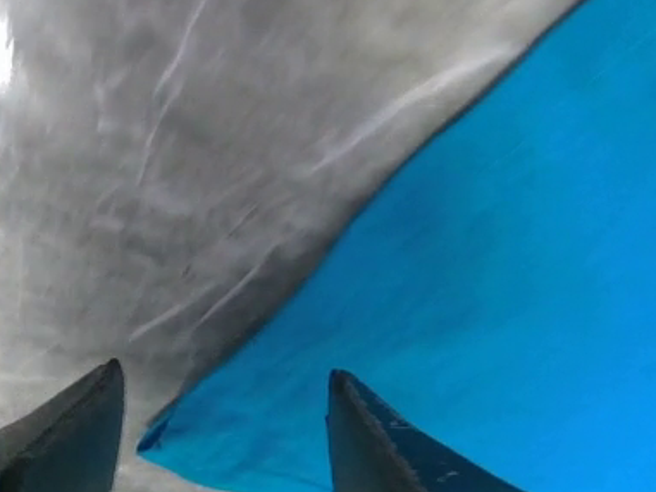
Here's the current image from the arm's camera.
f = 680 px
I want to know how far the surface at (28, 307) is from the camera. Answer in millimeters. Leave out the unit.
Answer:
142
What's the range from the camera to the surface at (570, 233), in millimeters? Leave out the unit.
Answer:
163
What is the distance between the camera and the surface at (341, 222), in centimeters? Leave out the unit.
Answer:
14.9
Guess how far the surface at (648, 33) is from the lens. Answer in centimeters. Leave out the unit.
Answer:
14.2
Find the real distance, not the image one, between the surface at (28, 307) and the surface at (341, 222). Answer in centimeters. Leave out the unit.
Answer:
7.2
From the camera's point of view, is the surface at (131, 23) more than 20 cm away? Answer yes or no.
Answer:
No.
